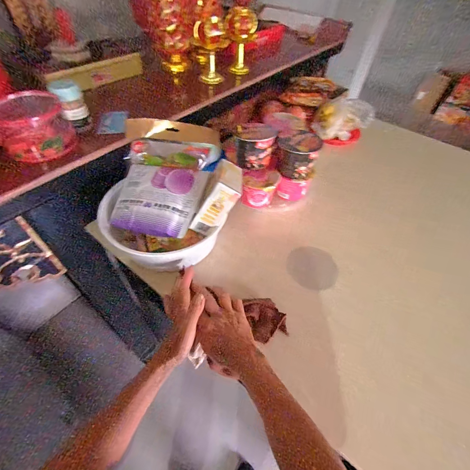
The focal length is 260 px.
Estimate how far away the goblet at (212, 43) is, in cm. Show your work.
Endpoints: (206, 18), (219, 83)
Real size ≈ 17.6 cm
Size in the image = √((219 − 206)² + (83 − 18)²) = 66 px
Depth = focal length × real size ÷ size in the image = 260 × 17.6 ÷ 66 = 69.3 cm
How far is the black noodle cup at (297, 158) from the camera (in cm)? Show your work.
Endpoints: (300, 130), (300, 180)
Real size ≈ 11.4 cm
Size in the image = 180 − 130 = 50 px
Depth = focal length × real size ÷ size in the image = 260 × 11.4 ÷ 50 = 59.3 cm
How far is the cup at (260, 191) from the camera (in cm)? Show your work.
Endpoints: (260, 169), (260, 208)
Real size ≈ 9.2 cm
Size in the image = 208 − 169 = 39 px
Depth = focal length × real size ÷ size in the image = 260 × 9.2 ÷ 39 = 61.3 cm
